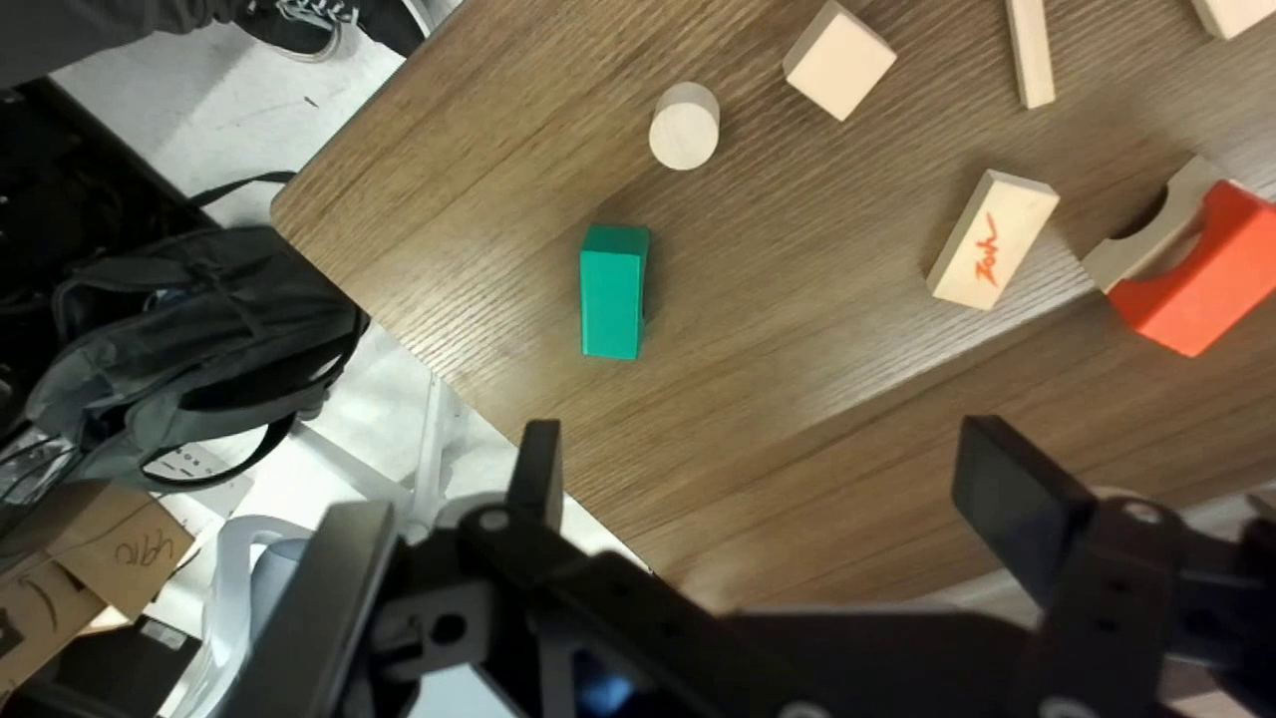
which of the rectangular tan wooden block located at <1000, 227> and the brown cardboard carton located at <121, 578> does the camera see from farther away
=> I'd go with the brown cardboard carton.
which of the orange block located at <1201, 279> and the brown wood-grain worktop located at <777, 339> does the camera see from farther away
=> I'd go with the brown wood-grain worktop.
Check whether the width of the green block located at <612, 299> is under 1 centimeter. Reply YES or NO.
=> NO
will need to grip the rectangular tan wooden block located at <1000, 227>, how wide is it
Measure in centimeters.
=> It's about 3.5 centimeters across.
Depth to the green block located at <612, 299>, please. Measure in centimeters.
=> 34.8 centimeters or so.
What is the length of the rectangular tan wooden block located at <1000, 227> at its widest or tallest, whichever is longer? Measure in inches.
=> Looks like 2.5 inches.
